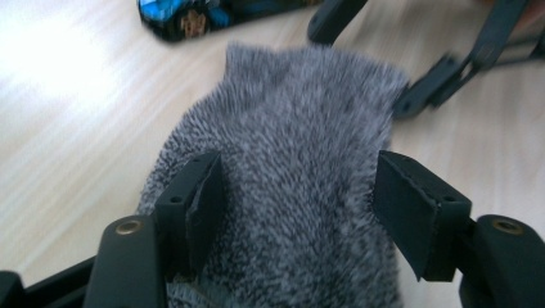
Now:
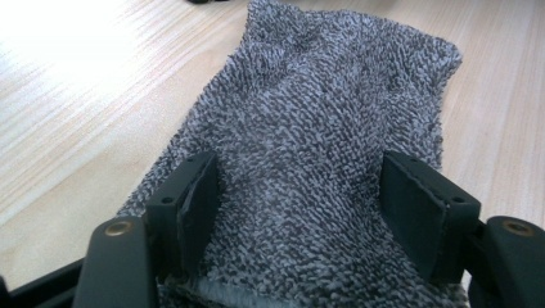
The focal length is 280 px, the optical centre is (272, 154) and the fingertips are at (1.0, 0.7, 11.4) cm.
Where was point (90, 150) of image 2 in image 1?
[93, 195]
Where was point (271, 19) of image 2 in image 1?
[248, 59]
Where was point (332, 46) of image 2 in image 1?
[300, 74]
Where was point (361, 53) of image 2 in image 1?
[325, 78]
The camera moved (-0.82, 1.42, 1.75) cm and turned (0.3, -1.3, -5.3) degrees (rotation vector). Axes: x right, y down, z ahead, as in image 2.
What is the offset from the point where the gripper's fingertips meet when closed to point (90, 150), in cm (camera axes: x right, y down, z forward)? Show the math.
In image 1: (93, 195)
Lens distortion: small
Corrected for the turn = (93, 195) rotated by (-0.3, 1.3, 5.3) degrees = (99, 180)
Parallax in y = 180 - 150 = 30 px
Pixels from centre = 180 - 154 = 26 px
Depth = (focal length * move down - pixels from centre * move ahead) / parallax = (280 * 1.42 - 26 * 1.75) / 30 = (397.6 - 45.5) / 30 = 352.1 / 30 = 11.7 cm
Right of the camera = (x - centre x) * depth / focal length = (90 - 272) * 11.7 / 280 = -7.6 cm
Down from the camera = (y - centre y) * depth / focal length = (150 - 154) * 11.7 / 280 = -0.2 cm
Offset = (right, down, depth) - fingertips = (-7.6, -0.2, 11.7) - (1.0, 0.7, 11.4) = (-8.6, -0.9, 0.3) cm
Between the fingers? no
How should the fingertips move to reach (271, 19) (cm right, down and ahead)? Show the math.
In image 1: (248, 59)
Lens distortion: small
Corrected for the turn = (248, 59) rotated by (-0.3, 1.3, 5.3) degrees = (263, 59)
Parallax in y = 59 - 19 = 40 px
Pixels from centre = 59 - 154 = -95 px
Depth = (focal length * move down - pixels from centre * move ahead) / parallax = (280 * 1.42 - (-95) * 1.75) / 40 = (397.6 - (-166.25)) / 40 = 563.85 / 40 = 14.1 cm
Right of the camera = (x - centre x) * depth / focal length = (271 - 272) * 14.1 / 280 = -0.1 cm
Down from the camera = (y - centre y) * depth / focal length = (19 - 154) * 14.1 / 280 = -6.8 cm
Offset = (right, down, depth) - fingertips = (-0.1, -6.8, 14.1) - (1.0, 0.7, 11.4) = (-1.1, -7.5, 2.7) cm
Between the fingers? no
